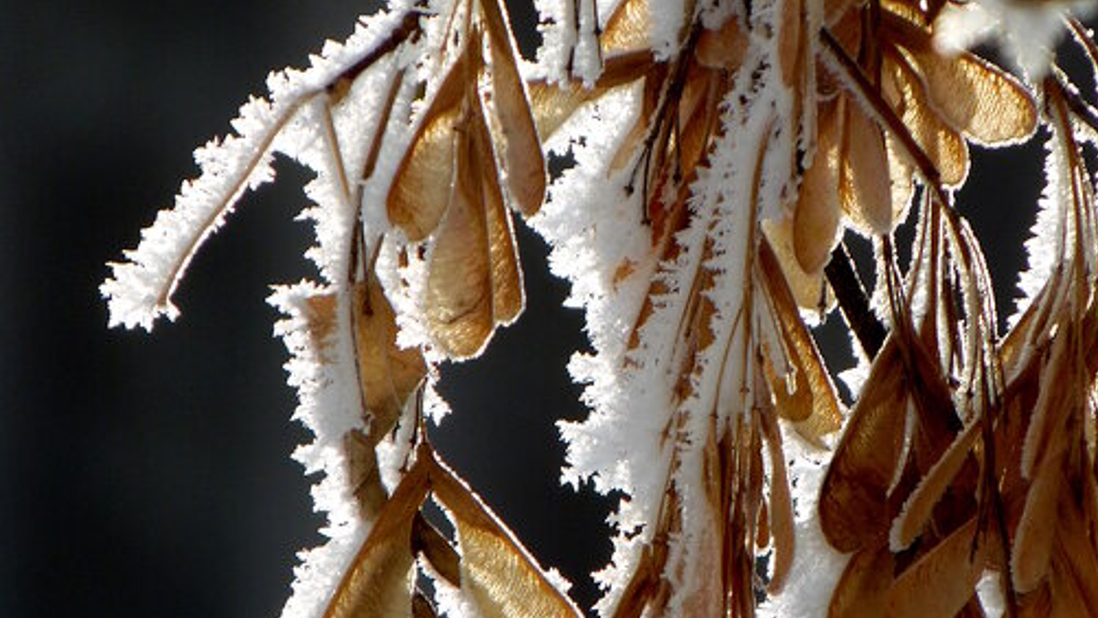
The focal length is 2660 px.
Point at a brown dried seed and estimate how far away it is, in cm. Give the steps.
Position in the image: (461, 264)
Edge pixels: (456, 358), (470, 119)
Size in the image = √((470 − 456)² + (358 − 119)²) = 239 px
True size ≈ 3.2 cm
Depth = focal length × true size / size in the image = 2660 × 3.2 / 239 = 35.6 cm
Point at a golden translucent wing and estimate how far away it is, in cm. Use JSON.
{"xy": [513, 110], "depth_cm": 35.7}
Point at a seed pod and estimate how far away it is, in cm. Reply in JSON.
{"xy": [373, 590], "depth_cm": 36.2}
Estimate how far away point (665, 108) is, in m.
0.36
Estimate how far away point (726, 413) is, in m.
0.35
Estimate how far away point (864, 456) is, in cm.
36.9
